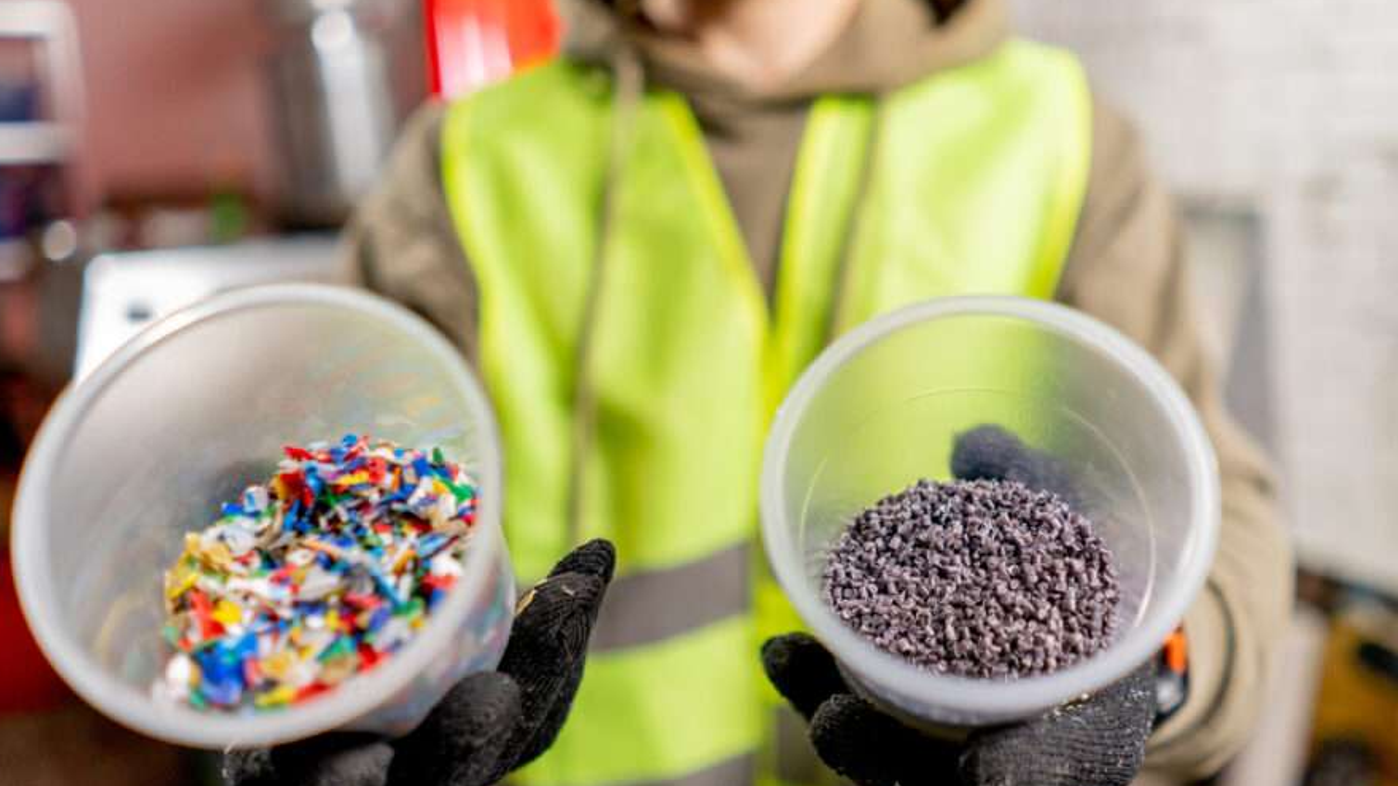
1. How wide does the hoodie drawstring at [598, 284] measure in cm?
0.9 cm.
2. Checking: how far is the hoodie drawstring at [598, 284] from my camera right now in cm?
85.5 cm.
